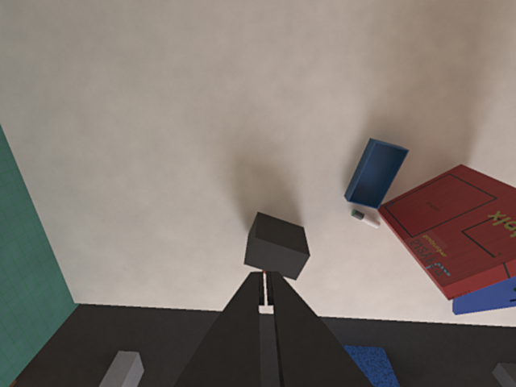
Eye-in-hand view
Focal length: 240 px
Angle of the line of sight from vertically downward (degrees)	25
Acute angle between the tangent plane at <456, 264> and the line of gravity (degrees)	0
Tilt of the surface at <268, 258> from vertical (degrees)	90
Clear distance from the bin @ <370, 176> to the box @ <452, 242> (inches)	0.3
